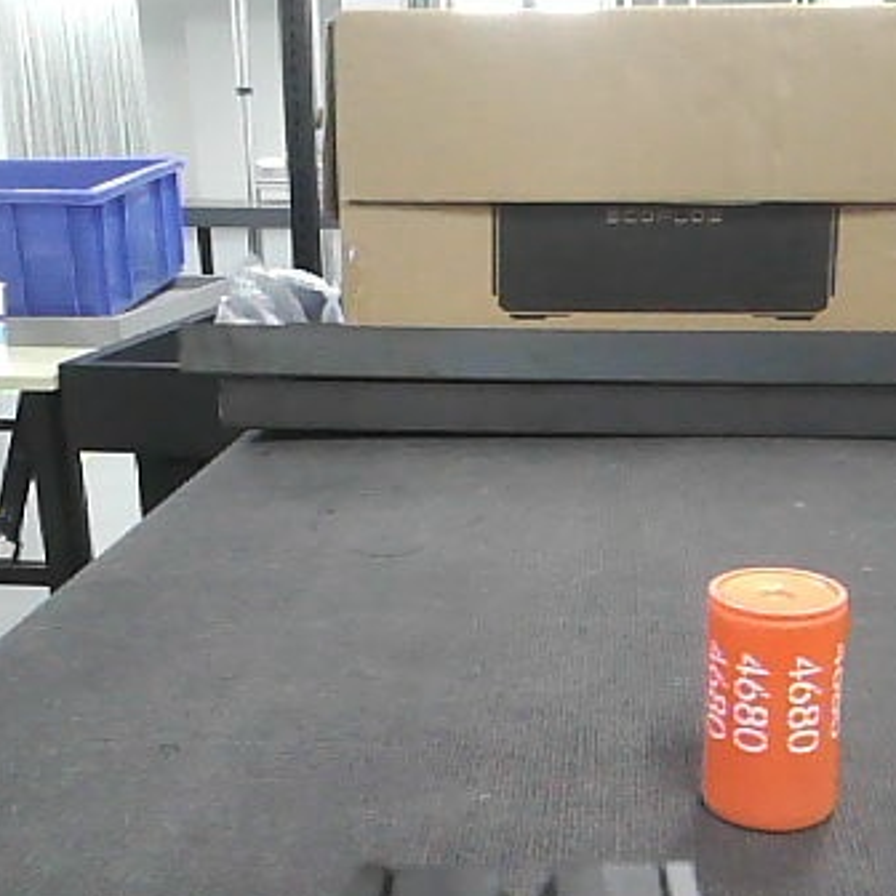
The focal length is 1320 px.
1. Actual length of the orange cylindrical capacitor, please.
1: 8.6 centimeters
2: 17.4 centimeters
3: 72.6 centimeters
4: 35.6 centimeters
1
2. In this image, is the orange cylindrical capacitor narrower than 7.2 centimeters?
1: Yes
2: No
1
3. depth of the orange cylindrical capacitor
1: 41.1 centimeters
2: 74.1 centimeters
3: 22.8 centimeters
4: 133.6 centimeters
1
4. From where this photo was taken, how far away is the blue plastic bin at [78, 233]?
1: 295.9 centimeters
2: 74.7 centimeters
3: 148.7 centimeters
3
